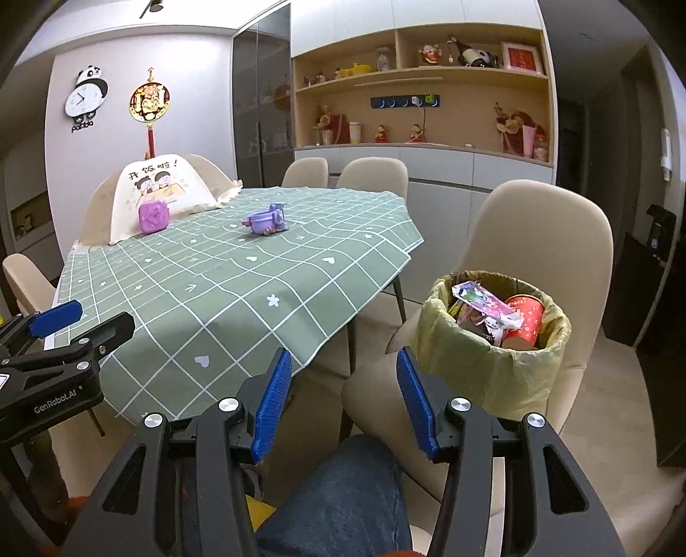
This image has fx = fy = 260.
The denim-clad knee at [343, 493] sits 0.288 m from the camera.
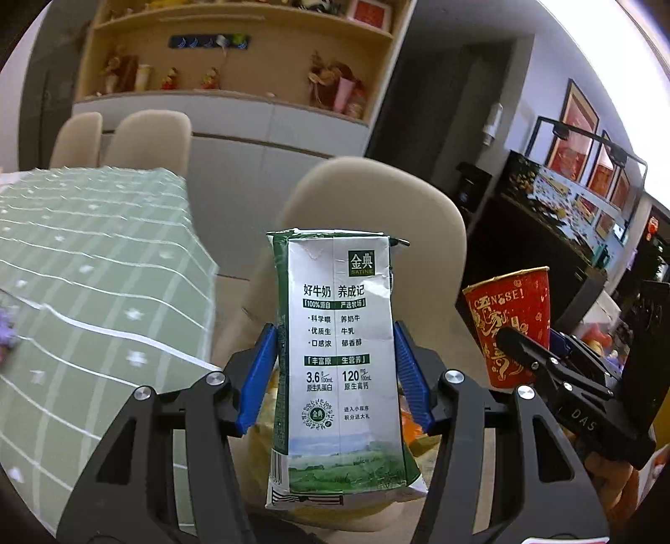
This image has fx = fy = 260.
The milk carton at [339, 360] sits 0.104 m from the camera.
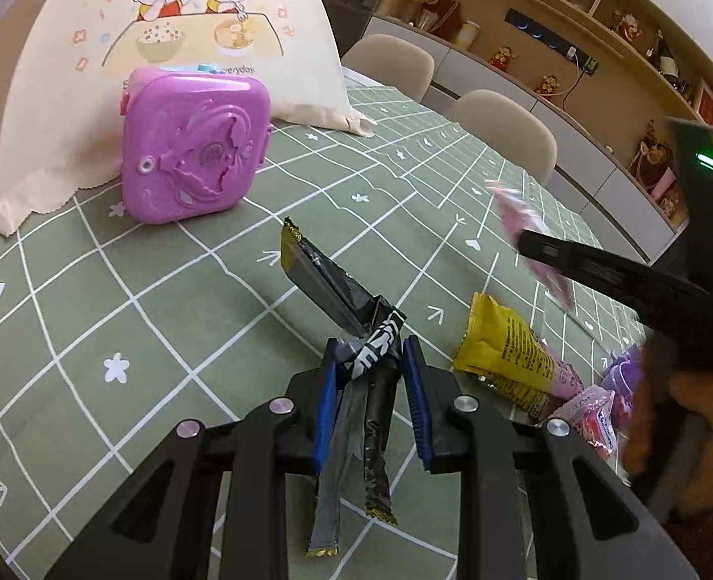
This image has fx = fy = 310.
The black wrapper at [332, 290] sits 0.123 m from the camera.
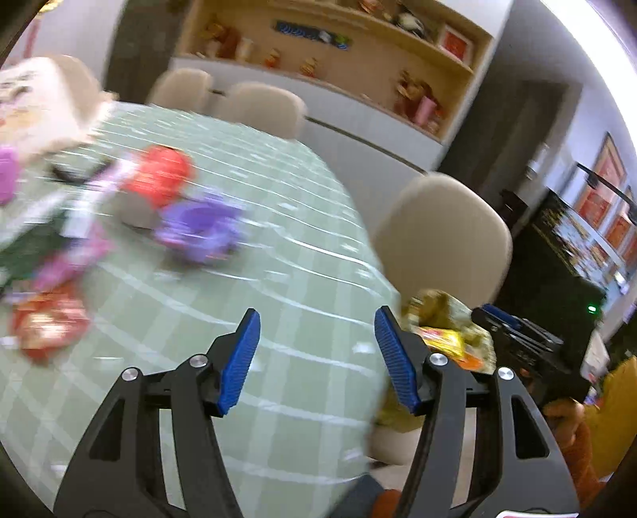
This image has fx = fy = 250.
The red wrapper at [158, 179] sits 0.207 m from the camera.
